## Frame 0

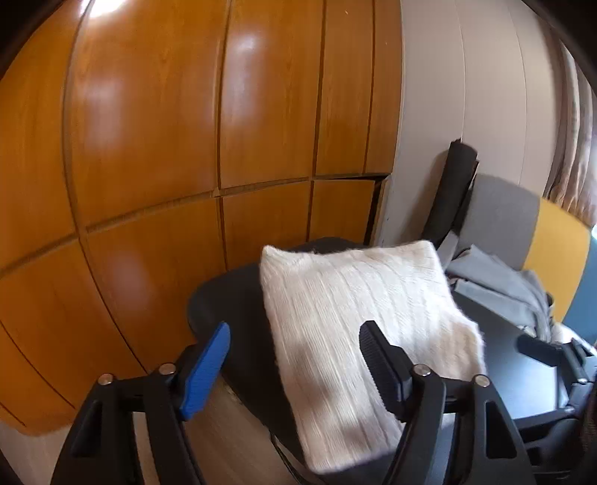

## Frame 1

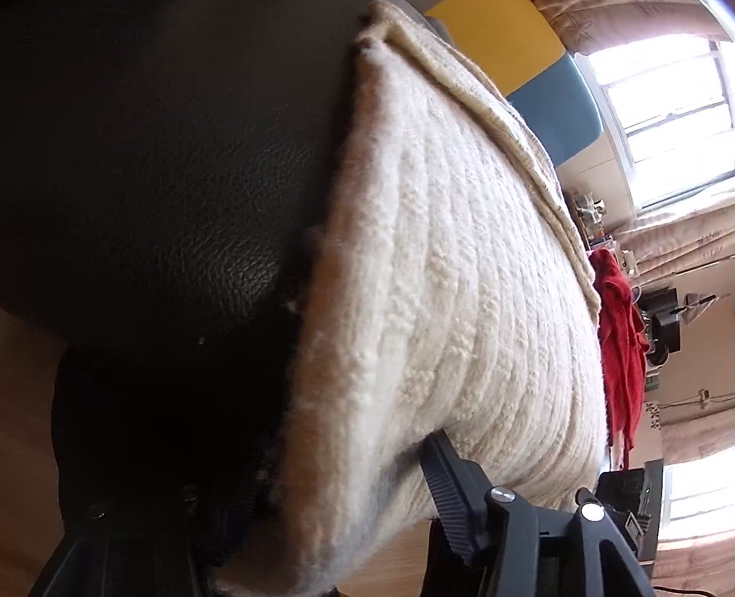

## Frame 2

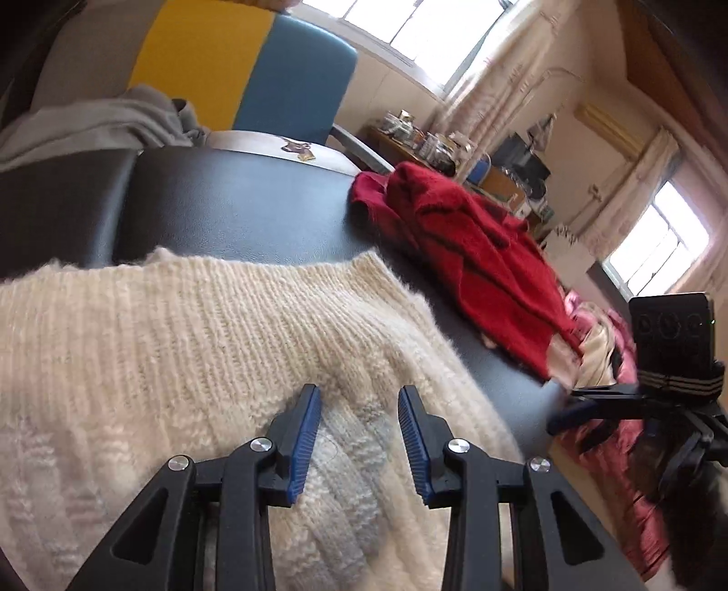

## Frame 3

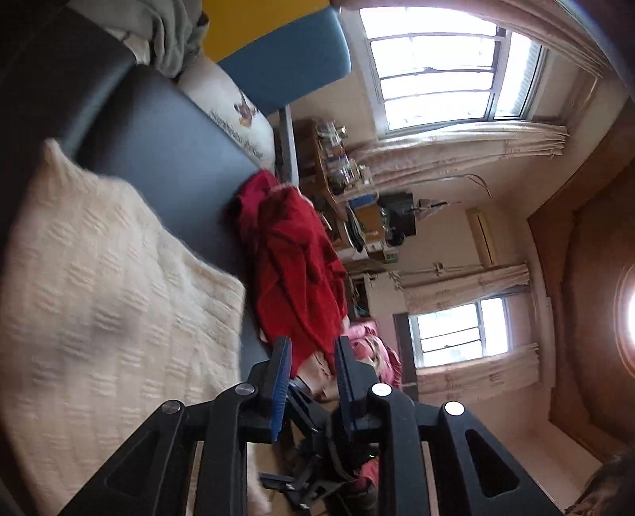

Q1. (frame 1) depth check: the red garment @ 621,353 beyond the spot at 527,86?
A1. no

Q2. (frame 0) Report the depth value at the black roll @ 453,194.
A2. Somewhere near 948 mm.

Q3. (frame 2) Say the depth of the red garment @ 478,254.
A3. The camera is 339 mm from the red garment @ 478,254.

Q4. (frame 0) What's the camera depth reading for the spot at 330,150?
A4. I'd say 867 mm.

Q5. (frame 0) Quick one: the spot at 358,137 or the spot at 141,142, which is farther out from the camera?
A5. I think the spot at 358,137.

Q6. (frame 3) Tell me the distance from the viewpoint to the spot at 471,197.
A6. That's 2401 mm.

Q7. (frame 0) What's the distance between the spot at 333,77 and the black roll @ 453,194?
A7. Roughly 820 mm.

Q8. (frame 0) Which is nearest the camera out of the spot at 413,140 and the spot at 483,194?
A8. It's the spot at 483,194.

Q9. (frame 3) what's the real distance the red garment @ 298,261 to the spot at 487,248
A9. 3186 mm or so.

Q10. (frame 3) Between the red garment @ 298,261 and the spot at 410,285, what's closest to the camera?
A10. The red garment @ 298,261 is closest.

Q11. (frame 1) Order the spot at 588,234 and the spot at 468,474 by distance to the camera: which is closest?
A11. The spot at 468,474 sits closer.

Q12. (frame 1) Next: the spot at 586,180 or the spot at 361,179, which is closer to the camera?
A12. Pretty sure it's the spot at 361,179.

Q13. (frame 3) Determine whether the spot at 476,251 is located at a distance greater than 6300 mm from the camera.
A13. no

